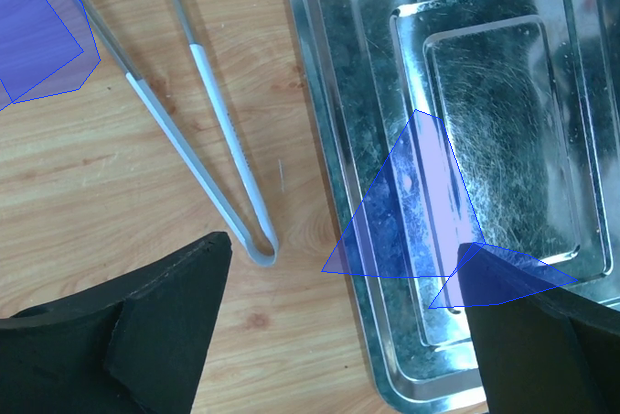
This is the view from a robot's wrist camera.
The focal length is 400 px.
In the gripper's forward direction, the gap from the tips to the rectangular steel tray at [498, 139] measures 0.13 m.
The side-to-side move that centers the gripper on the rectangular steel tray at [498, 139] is 0.11 m right.
